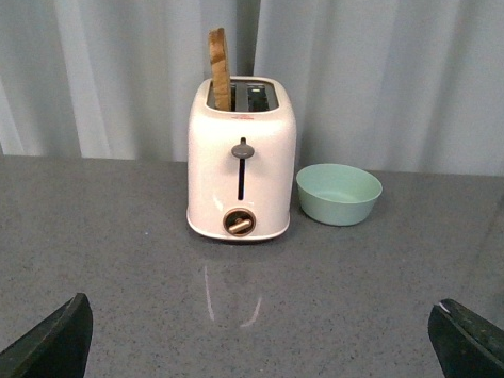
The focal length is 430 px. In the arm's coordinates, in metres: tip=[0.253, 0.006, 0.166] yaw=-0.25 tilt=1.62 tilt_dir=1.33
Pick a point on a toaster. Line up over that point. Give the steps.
Toaster: at (242, 147)
Spot straight below the gripper: below the picture
Offset right in the picture ≈ 0.017 m
Offset up in the picture ≈ 0.354 m
Picture right, in the arm's axes = (cos(yaw), sin(yaw)) = (cos(-0.25), sin(-0.25)) = (0.969, -0.247)
Picture up, in the arm's axes = (-sin(yaw), cos(yaw)) = (0.247, 0.969)
Move = offset right * picture right + offset up * picture up = 0.017 * (0.969, -0.247) + 0.354 * (0.247, 0.969) = (0.104, 0.339) m
Goal = tip + move = (0.253, 0.006) + (0.104, 0.339) = (0.357, 0.345) m
Length of the move = sqrt(0.104^2 + 0.339^2) = 0.355 m
Lined up to begin with (within 0.02 m)? 0.355 >= 0.02, so no
